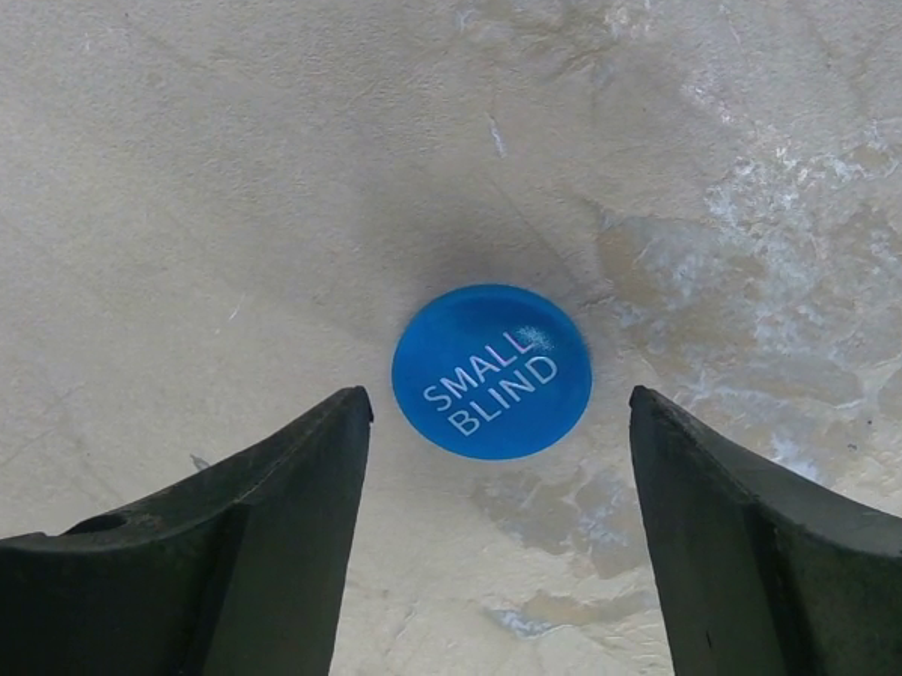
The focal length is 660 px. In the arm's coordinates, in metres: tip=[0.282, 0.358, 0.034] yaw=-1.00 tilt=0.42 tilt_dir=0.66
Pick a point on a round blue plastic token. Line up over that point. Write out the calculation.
Round blue plastic token: at (493, 371)
Spot straight below the gripper: (498, 398)
Offset right in the image ≈ -0.002 m
Offset up in the image ≈ 0.008 m
Image right, in the arm's axes = (cos(yaw), sin(yaw)) = (cos(-1.00), sin(-1.00)) = (0.540, -0.841)
Image up, in the arm's axes = (-sin(yaw), cos(yaw)) = (0.841, 0.540)
Move = offset right × image right + offset up × image up = -0.002 × (0.540, -0.841) + 0.008 × (0.841, 0.540) = (0.006, 0.006) m
Goal = tip + move = (0.282, 0.358) + (0.006, 0.006) = (0.288, 0.364) m
Distance to move = √(0.006² + 0.006²) = 0.008 m
Lined up before moving (within 0.02 m)? 0.008 < 0.02, so yes
